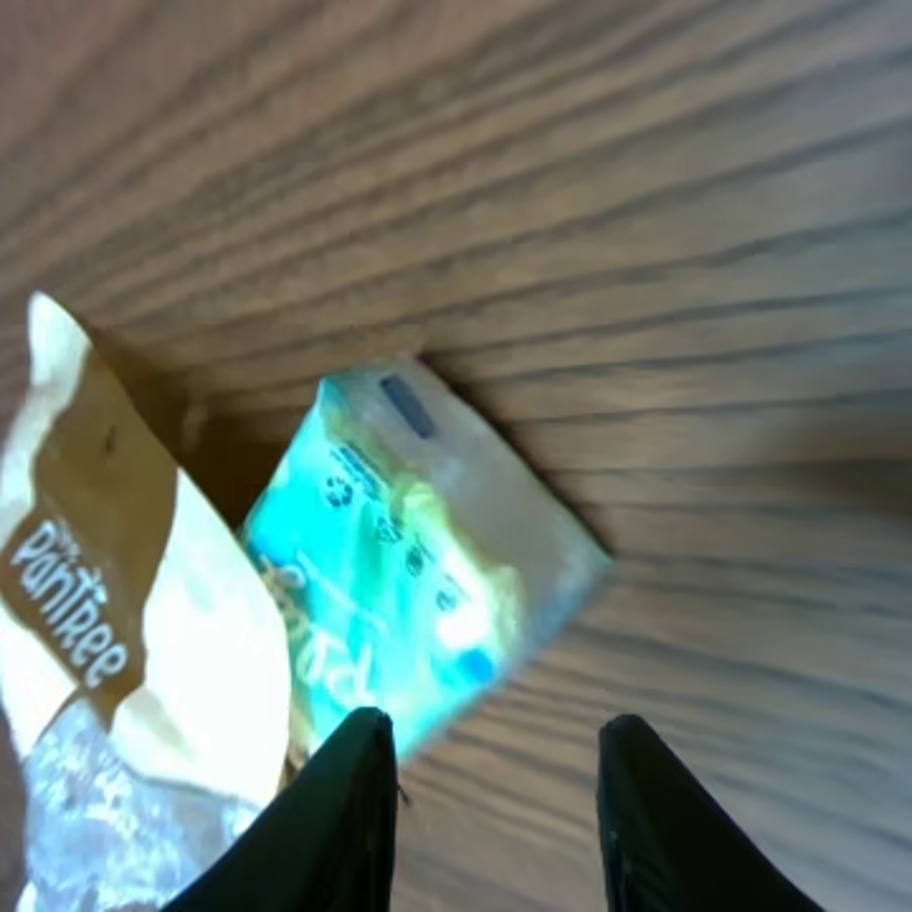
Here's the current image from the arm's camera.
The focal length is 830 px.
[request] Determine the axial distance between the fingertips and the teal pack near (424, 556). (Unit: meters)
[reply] 0.031 m.
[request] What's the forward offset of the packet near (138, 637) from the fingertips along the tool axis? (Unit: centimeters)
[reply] 5.8 cm.
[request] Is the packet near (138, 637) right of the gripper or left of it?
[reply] Left.
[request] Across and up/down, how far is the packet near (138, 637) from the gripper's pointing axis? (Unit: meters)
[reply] Left by 0.072 m, then down by 0.028 m.
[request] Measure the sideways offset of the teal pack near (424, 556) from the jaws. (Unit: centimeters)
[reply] Left by 1.2 cm.
